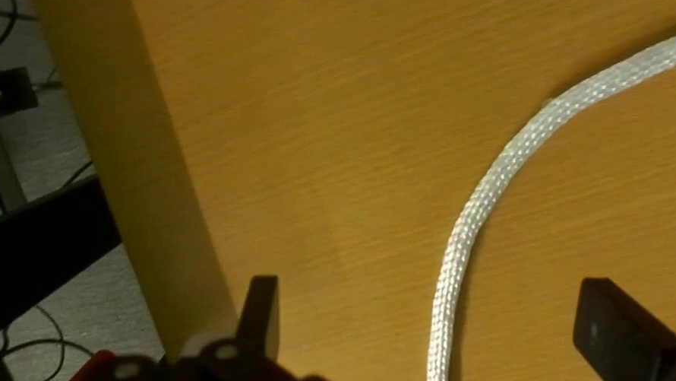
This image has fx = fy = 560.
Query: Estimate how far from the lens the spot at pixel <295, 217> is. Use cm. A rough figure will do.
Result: 34 centimeters
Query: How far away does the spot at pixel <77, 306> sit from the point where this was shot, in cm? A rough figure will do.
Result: 128 centimeters
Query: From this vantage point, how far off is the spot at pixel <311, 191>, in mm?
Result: 330 millimeters
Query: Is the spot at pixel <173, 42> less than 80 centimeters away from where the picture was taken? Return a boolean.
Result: true
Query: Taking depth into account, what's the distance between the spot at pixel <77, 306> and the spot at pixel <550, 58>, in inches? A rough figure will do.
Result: 50 inches
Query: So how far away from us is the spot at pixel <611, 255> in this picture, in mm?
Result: 323 millimeters
